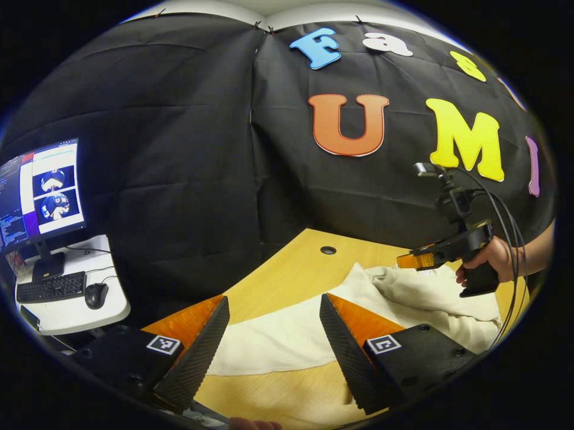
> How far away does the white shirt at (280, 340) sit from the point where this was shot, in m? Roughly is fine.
~0.25 m
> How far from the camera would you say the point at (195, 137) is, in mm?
~607 mm
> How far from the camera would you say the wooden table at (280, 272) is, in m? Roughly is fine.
~0.45 m
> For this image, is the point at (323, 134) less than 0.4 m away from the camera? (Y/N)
N
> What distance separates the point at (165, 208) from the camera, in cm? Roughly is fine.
~62 cm
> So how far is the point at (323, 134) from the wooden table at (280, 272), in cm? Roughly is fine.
~57 cm
